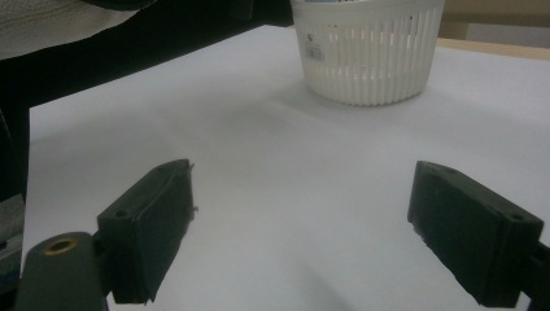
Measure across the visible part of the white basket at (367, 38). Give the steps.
Actual size: about 13.2 cm
Opposite edges: (300, 52), (432, 52)
Size in the image = 432 - 300 = 132 px
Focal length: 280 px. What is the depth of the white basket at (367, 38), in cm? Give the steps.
Depth = focal length * actual size / size in the image = 280 * 13.2 / 132 = 28.0 cm
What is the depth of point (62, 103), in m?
0.453
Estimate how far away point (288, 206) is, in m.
0.204
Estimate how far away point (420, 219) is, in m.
0.090
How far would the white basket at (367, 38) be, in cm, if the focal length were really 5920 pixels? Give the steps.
Depth = focal length * actual size / size in the image = 5920 * 13.2 / 132 = 592.0 cm
